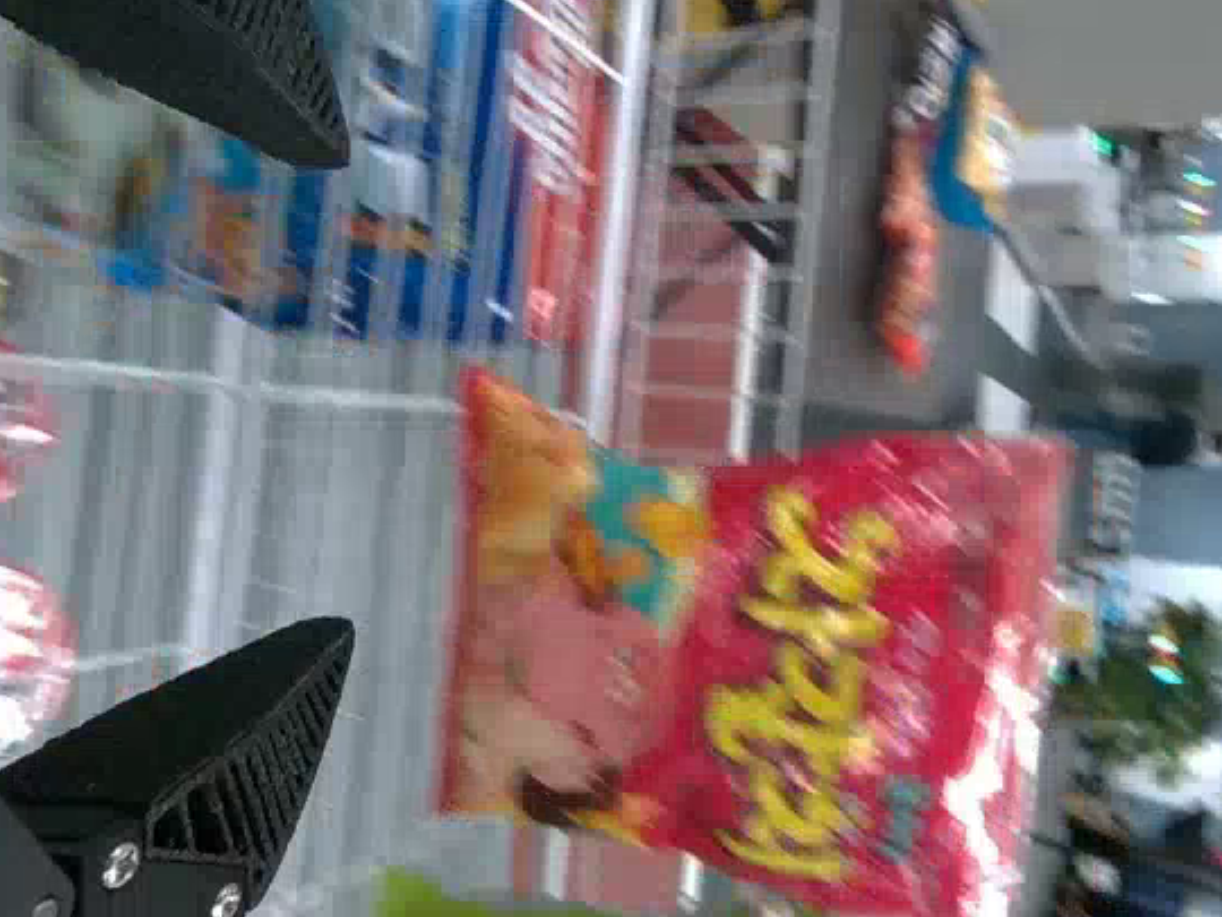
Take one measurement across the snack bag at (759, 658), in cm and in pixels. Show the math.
Real size ≈ 20.4 cm
Endpoints: (457, 621), (1041, 693)
Apparent size = sqrt((1041 - 457)^2 + (693 - 621)^2) = 588 px
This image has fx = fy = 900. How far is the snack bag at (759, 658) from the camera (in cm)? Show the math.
Distance from the camera = focal length * real size / apparent size = 900 * 20.4 / 588 = 31.2 cm
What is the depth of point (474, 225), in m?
0.398
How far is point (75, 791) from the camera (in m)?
0.099
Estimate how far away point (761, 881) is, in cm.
29.8
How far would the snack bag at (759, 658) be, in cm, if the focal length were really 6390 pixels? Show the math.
Distance from the camera = focal length * real size / apparent size = 6390 * 20.4 / 588 = 221.7 cm
